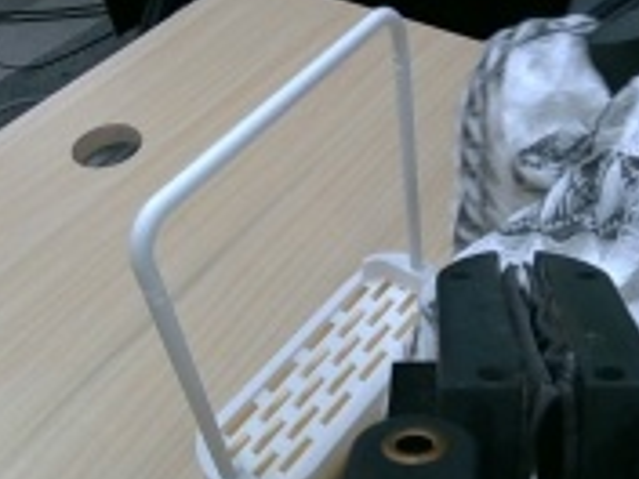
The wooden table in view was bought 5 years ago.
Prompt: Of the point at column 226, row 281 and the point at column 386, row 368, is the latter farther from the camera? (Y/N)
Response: N

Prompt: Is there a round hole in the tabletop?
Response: Yes, there is a round hole in the tabletop.

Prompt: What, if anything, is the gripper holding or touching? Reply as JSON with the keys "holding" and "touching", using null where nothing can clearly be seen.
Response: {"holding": null, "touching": null}

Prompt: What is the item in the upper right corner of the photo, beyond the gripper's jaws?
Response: A crumpled black-and-white patterned cloth

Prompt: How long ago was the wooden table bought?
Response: 5 years ago

